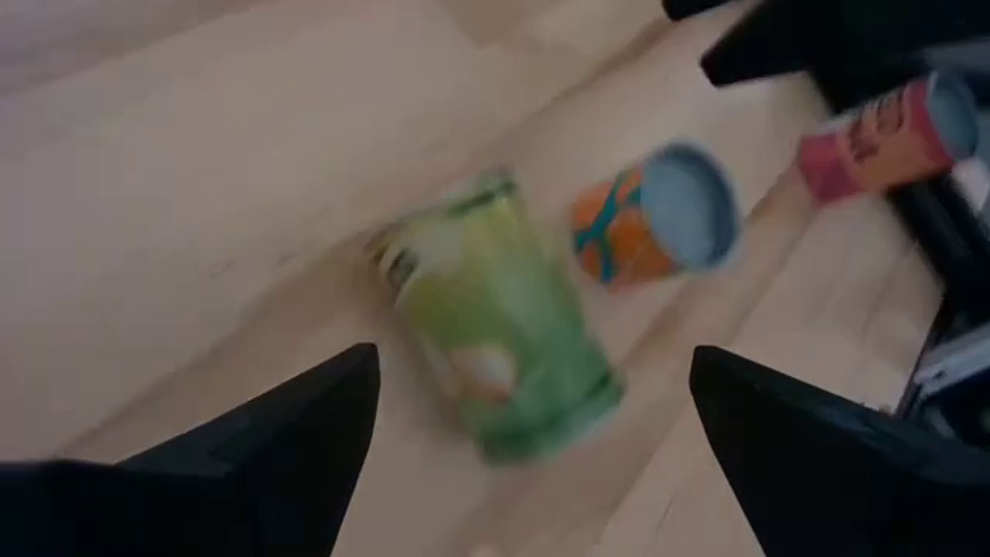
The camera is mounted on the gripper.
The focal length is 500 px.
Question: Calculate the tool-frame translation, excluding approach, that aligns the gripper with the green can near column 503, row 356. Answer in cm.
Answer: left 0.9 centimetres, down 3.0 centimetres

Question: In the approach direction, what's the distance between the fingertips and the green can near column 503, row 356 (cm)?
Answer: 6.2 centimetres

